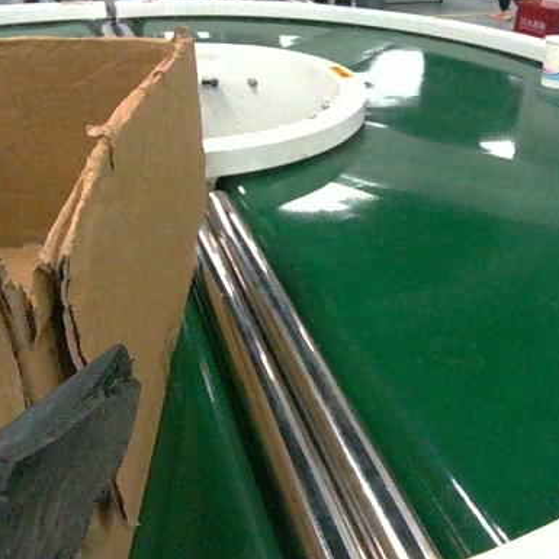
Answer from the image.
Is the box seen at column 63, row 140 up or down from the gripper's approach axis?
Down.
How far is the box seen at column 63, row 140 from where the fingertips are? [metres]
0.440 m.
